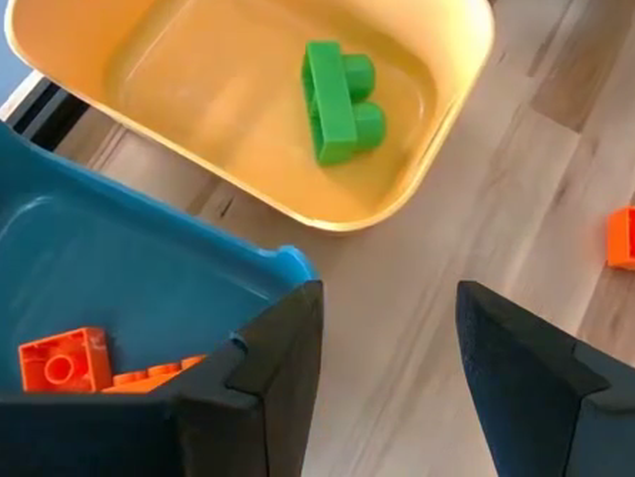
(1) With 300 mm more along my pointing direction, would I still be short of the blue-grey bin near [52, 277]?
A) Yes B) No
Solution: B) No
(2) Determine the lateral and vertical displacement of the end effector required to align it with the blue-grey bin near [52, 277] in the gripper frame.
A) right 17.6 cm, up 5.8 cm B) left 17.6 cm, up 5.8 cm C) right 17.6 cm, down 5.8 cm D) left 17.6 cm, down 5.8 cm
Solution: D) left 17.6 cm, down 5.8 cm
